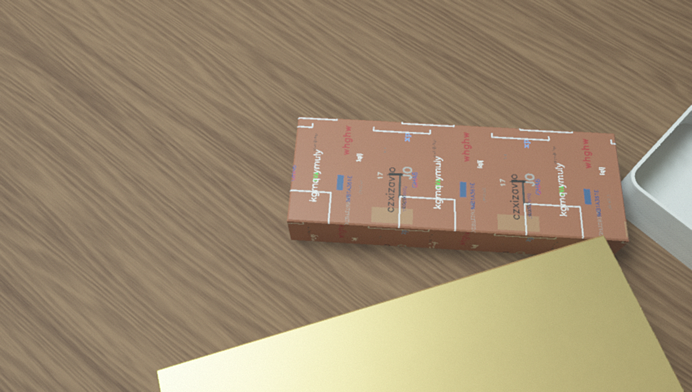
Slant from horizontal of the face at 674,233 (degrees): 90
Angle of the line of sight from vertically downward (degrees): 25
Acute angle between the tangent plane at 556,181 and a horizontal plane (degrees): 0
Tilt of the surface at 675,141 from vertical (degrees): 90
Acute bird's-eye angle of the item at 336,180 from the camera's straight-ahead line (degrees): 86
